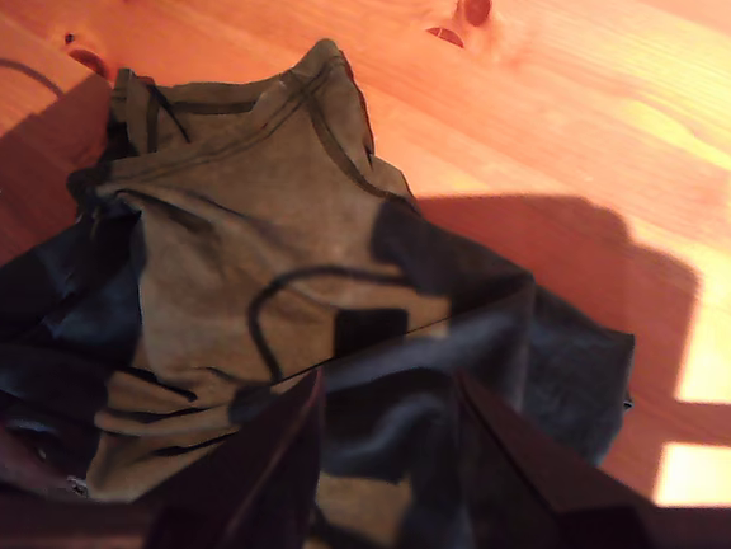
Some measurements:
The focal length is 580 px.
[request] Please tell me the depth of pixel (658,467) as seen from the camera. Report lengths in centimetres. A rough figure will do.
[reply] 20 centimetres
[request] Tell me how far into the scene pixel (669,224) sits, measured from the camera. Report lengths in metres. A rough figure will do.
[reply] 0.21 metres
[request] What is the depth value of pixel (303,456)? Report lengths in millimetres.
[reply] 108 millimetres
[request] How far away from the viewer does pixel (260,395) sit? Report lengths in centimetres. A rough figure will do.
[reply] 24 centimetres
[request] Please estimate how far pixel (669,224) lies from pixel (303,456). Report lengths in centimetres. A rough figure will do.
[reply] 17 centimetres
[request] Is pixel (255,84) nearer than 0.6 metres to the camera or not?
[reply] yes
